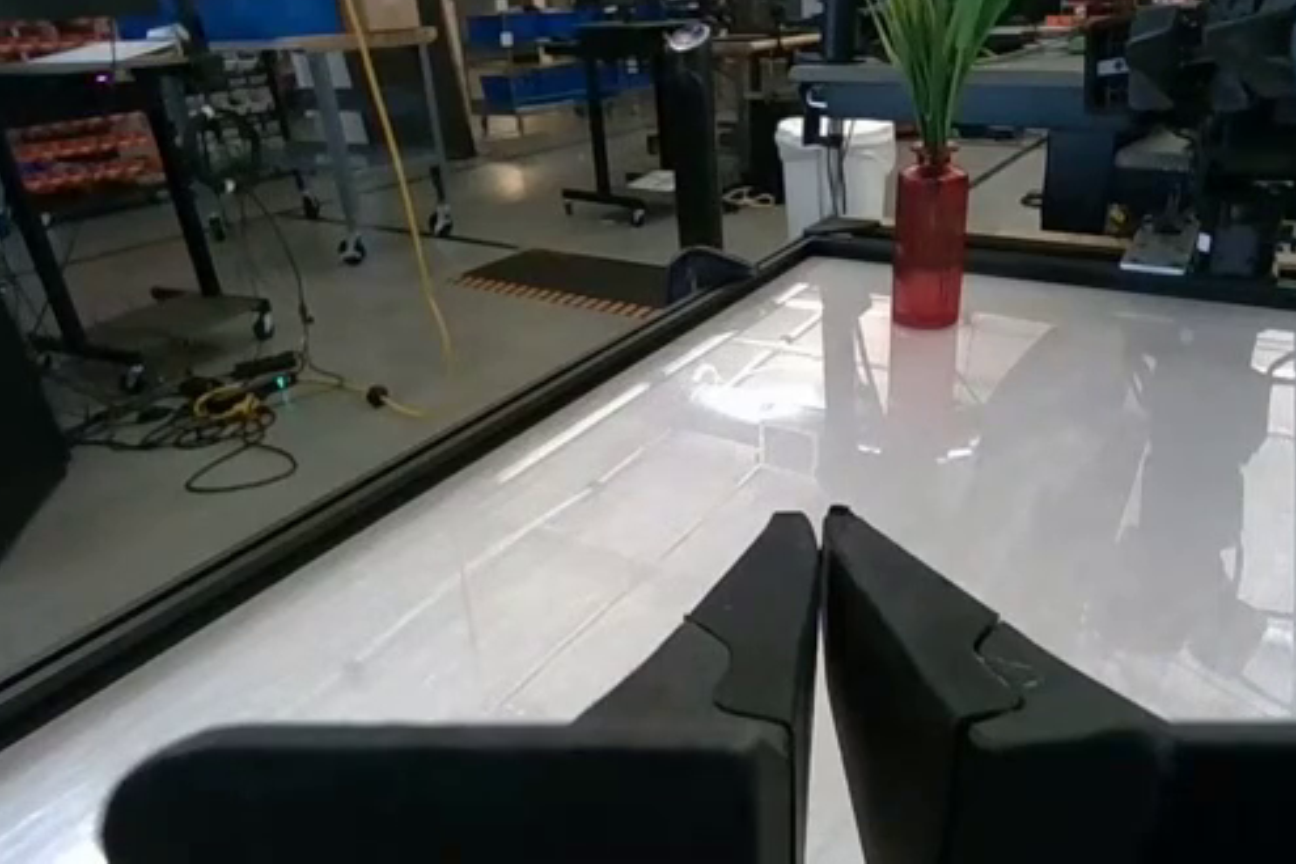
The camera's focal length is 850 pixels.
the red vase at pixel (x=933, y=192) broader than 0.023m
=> yep
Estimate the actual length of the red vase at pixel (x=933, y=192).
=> 12.5cm
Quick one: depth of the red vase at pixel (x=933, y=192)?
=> 59.9cm
